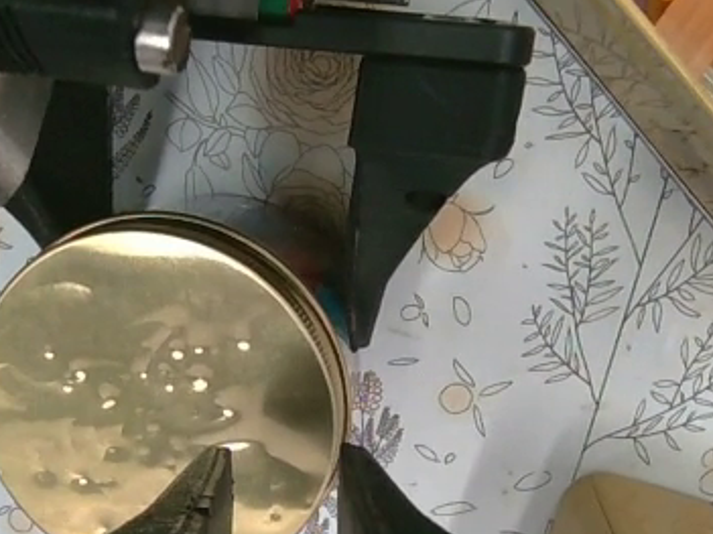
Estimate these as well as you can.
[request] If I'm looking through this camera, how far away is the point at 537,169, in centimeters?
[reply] 21.7 cm
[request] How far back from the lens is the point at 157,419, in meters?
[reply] 0.165 m
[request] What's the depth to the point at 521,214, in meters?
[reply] 0.219 m
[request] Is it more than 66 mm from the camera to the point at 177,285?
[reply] Yes
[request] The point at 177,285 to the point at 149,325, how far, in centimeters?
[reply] 1.1 cm
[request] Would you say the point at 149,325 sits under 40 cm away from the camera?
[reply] Yes
